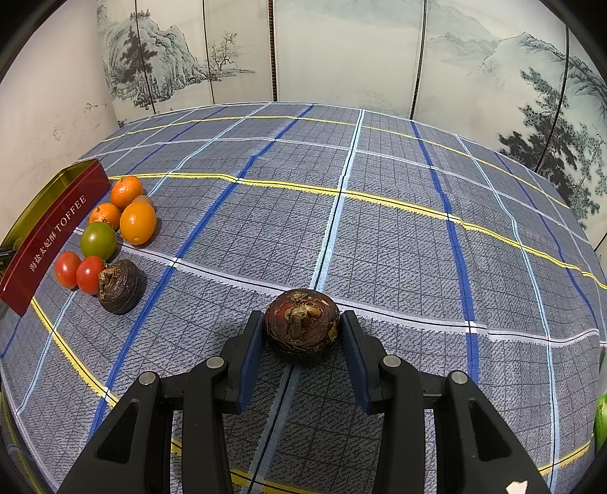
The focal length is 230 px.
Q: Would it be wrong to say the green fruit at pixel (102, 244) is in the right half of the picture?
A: Yes
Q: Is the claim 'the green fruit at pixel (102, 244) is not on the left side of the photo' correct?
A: No
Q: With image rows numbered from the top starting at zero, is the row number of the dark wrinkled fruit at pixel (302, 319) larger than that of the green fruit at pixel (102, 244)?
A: Yes
